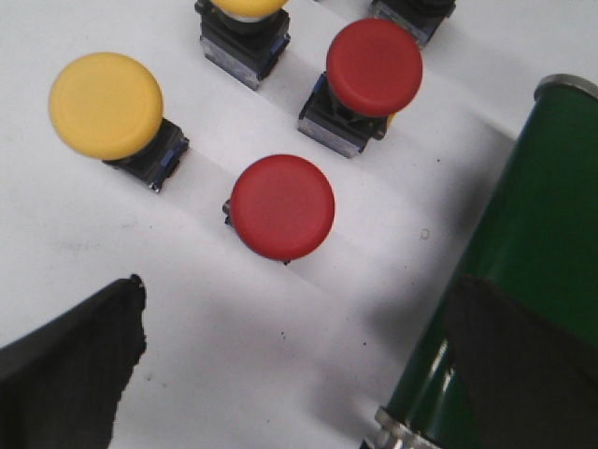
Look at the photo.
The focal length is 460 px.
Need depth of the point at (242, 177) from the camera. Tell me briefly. Its depth is about 16.9 cm.
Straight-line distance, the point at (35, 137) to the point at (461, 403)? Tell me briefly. 22.5 cm or so.
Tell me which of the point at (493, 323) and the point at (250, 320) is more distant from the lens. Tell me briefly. I'd go with the point at (250, 320).
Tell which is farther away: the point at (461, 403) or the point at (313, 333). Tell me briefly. That would be the point at (313, 333).
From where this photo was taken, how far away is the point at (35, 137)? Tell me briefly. Close to 23.0 cm.
